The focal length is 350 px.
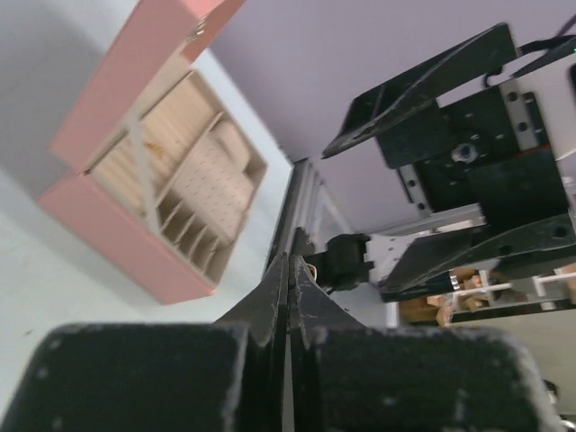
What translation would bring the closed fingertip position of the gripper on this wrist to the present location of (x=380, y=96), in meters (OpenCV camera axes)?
(0.061, -0.099, 0.085)

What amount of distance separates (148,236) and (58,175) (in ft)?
0.379

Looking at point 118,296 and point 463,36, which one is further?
point 463,36

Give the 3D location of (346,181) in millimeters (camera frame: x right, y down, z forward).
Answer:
(141, -94, 888)

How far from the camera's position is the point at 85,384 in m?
0.031

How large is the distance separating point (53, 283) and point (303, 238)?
1.541ft

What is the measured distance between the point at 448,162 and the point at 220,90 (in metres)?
0.473

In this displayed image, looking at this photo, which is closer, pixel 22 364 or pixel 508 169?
pixel 508 169

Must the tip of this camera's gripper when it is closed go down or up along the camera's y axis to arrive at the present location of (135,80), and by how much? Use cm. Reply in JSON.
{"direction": "up", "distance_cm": 10.1}

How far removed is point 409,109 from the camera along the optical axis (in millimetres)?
209

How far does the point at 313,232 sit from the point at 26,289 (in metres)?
0.552

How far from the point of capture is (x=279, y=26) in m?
0.646

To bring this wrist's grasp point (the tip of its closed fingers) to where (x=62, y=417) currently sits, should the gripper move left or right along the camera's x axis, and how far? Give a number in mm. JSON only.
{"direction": "left", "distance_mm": 17}

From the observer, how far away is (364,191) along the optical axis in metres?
0.903

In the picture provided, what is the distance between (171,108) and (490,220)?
34.6 centimetres

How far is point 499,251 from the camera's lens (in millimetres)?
228

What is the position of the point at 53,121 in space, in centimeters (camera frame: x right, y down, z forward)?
(-24.1, -9.9, 35.3)

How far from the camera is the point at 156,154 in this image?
1.194ft

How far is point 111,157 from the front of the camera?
318 mm

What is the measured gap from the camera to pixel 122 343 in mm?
33

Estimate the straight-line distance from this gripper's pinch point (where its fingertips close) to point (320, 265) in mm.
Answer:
472

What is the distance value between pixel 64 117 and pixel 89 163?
128 mm

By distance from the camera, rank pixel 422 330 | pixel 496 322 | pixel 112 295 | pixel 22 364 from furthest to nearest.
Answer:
1. pixel 496 322
2. pixel 112 295
3. pixel 22 364
4. pixel 422 330

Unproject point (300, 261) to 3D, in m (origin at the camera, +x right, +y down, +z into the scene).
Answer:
(0.003, 0.016, 0.132)

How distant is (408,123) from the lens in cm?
24.9

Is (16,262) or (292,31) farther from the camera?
(292,31)

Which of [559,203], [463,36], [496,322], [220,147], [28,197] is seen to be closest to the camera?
[559,203]
